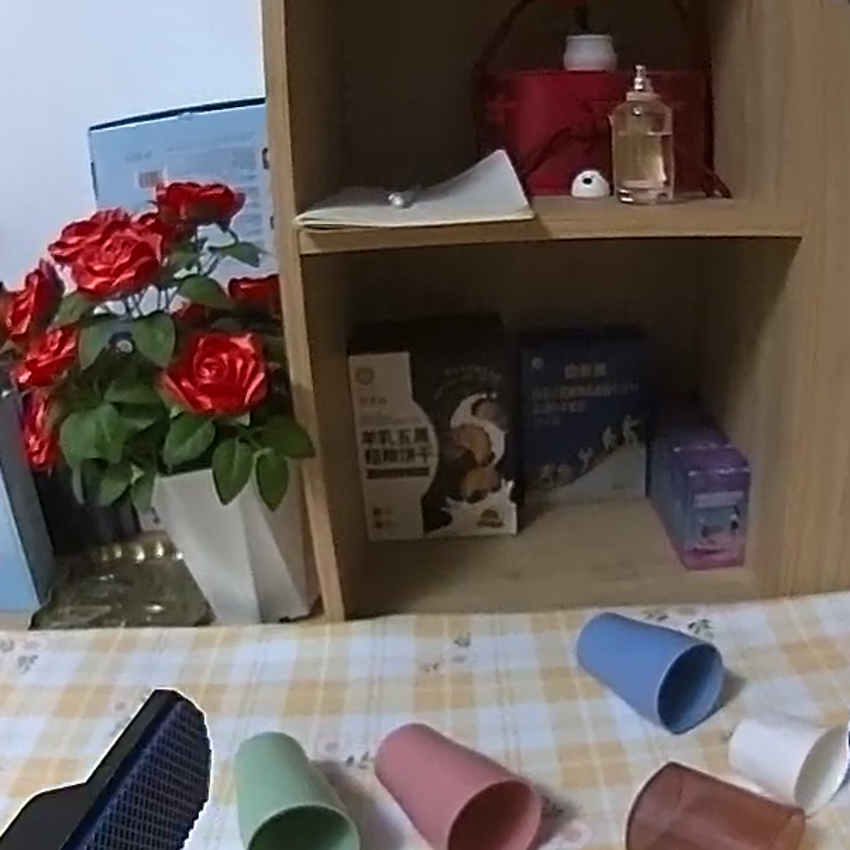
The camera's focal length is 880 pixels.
Were the photo printed and hung upside down on a wall, which of the blue cup near <657, 670> or the brown translucent cup near <704, 829> would be seen nearer the ceiling? Answer: The brown translucent cup.
If the image were flipped only top to bottom, which side of the green cup near <296, 823> would the pink cup near <468, 804> be on, right or left? Answer: Right.
Which object has less sideways clearance from the picture's left border, the pink cup near <468, 804> or the white cup near <798, 759>? Answer: The pink cup.
In a Cartesian frame with y pointing up over the image, would subtracting the y of the blue cup near <657, 670> from the y of the brown translucent cup near <704, 829> give a positive or negative number? Answer: Negative.
If a cursor that belongs on the white cup near <798, 759> sat on the green cup near <296, 823> instead, which way would it be off, left or right? Answer: Left.
